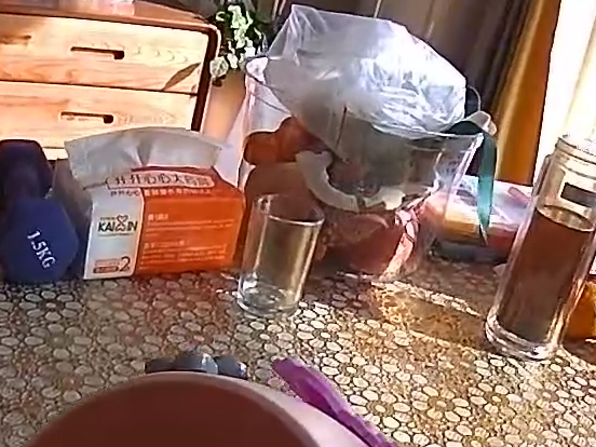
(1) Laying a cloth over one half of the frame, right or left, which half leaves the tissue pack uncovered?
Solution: Right
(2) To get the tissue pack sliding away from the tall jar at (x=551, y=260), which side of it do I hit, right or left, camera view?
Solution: Right
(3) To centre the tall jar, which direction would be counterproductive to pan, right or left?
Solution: Left
